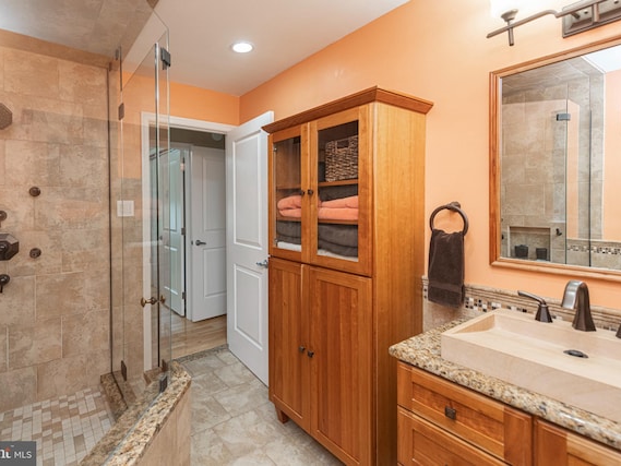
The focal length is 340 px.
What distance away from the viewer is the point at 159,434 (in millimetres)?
1259

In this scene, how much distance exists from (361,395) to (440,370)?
54 cm

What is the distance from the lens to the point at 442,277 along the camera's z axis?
1.51 metres

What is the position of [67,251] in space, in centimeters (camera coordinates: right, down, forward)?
(-162, 12, 227)

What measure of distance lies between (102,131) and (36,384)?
172cm

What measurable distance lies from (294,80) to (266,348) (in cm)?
198

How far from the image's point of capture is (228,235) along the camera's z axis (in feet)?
9.90

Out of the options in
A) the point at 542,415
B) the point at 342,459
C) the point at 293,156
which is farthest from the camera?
the point at 293,156

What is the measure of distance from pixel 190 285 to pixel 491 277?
10.7ft

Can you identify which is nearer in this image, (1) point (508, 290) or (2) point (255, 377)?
(1) point (508, 290)

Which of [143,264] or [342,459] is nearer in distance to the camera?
[342,459]

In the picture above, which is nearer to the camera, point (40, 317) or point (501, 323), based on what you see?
point (501, 323)

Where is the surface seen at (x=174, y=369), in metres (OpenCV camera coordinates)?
(-0.67, 0.67, 1.67)

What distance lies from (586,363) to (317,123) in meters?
1.41

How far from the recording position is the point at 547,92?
1.30 metres

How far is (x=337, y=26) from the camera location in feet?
6.40

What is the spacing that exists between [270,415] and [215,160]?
2820 mm

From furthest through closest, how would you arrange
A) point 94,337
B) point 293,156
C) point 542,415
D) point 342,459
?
1. point 94,337
2. point 293,156
3. point 342,459
4. point 542,415

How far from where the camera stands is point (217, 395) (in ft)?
7.95

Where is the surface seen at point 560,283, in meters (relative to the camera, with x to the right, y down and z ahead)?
(0.93, 0.19, 1.27)

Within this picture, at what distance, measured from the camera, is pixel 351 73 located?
204 cm

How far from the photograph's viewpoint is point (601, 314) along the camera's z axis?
1.17 m

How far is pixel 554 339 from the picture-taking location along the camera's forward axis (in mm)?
1177
